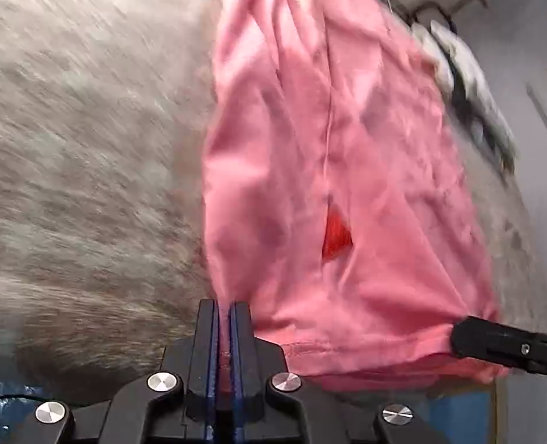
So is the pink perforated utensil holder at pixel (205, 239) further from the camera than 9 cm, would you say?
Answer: pink perforated utensil holder not visible
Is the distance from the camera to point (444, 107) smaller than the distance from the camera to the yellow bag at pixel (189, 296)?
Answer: not found
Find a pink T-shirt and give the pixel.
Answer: (336, 168)
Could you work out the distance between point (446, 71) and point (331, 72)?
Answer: 36.8 cm
